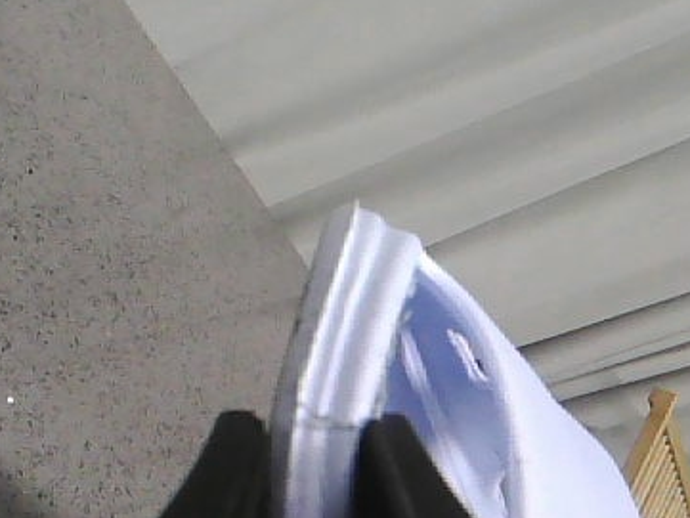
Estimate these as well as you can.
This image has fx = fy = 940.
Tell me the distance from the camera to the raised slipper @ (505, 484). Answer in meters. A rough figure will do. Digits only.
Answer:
0.15
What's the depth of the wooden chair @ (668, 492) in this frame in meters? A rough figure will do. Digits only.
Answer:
1.25
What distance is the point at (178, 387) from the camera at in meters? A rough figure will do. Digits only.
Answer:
0.52
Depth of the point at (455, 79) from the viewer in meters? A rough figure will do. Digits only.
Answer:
0.72
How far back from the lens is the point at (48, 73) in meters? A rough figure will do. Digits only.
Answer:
0.48
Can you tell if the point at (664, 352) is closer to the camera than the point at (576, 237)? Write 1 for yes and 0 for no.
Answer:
0
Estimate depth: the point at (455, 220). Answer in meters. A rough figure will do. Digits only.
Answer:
0.86
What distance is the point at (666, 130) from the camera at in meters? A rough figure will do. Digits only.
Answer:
0.82
